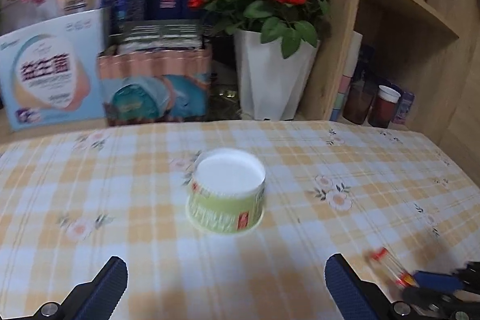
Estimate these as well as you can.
- Hey, how wide's the white lid located at (225, 171)? [centimetres]
= 7
